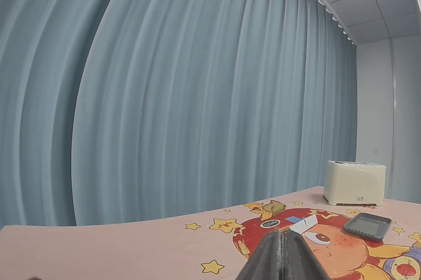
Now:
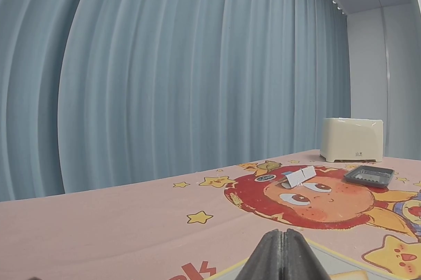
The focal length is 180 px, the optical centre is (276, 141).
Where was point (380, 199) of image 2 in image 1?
[373, 254]
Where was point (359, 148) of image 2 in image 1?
[360, 193]
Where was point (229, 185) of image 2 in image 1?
[236, 230]
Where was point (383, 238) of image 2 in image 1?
out of view
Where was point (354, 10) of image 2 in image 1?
[364, 40]
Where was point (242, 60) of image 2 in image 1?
[253, 92]
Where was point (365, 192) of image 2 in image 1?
[360, 246]
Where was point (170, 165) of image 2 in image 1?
[177, 191]
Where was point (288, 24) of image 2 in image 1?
[299, 56]
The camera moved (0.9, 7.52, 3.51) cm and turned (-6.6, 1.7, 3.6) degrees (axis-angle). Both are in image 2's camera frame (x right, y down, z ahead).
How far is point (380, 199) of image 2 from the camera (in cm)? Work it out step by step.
In image 1: (373, 254)
Lens distortion: too large to triangulate
Depth ≈ 29.8 cm
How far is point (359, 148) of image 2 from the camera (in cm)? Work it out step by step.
In image 1: (360, 193)
Lens distortion: too large to triangulate
Depth ≈ 61.6 cm
